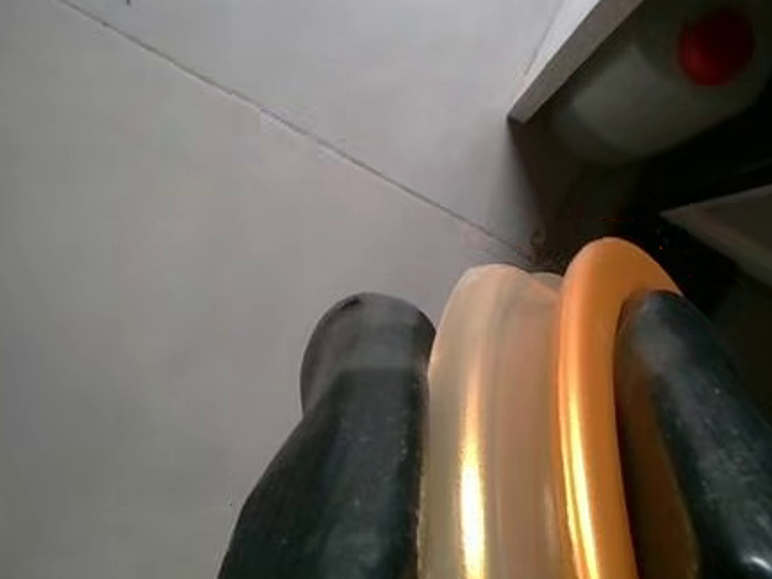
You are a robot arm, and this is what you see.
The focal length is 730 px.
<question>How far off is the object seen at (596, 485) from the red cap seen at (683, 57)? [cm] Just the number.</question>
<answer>40.9</answer>
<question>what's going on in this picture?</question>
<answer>two dark gripper fingers are holding a round object with a pale, translucent part and a shiny orange rim above a light grey floor, with a whitish container in the shadows at the top right.</answer>
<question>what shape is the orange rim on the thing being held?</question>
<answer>round, like a ring</answer>
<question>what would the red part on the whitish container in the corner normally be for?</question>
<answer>probably closing the container</answer>
